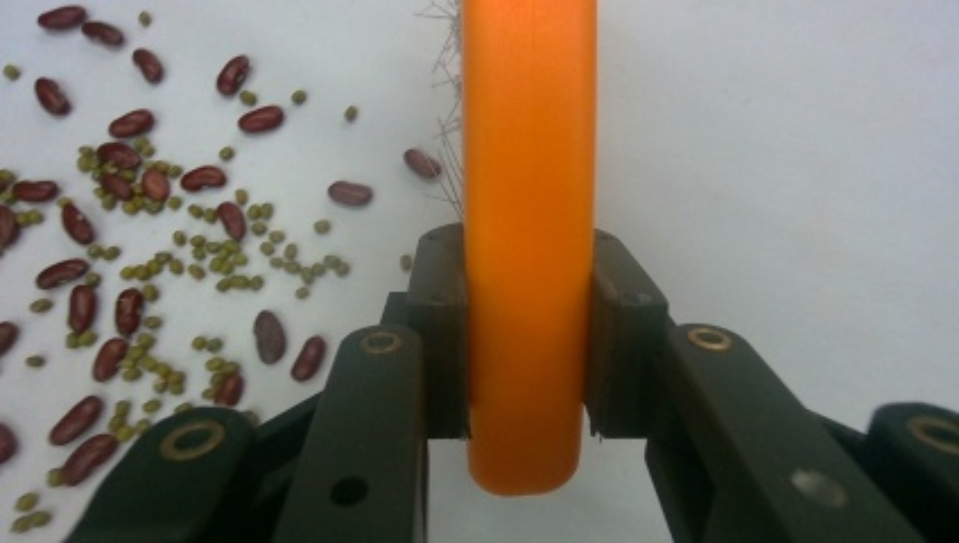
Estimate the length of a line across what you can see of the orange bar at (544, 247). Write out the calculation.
Actual span ≈ 1.9 cm
Edges: (467, 247), (591, 247)
Span in the image = 591 - 467 = 124 px
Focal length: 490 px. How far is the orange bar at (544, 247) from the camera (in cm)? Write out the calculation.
Distance = focal length * actual span / span in the image = 490 * 1.9 / 124 = 7.5 cm
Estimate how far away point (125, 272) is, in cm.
16.7
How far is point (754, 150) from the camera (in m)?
0.185
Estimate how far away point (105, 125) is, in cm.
18.4
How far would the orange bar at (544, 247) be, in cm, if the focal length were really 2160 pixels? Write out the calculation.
Distance = focal length * actual span / span in the image = 2160 * 1.9 / 124 = 33.1 cm
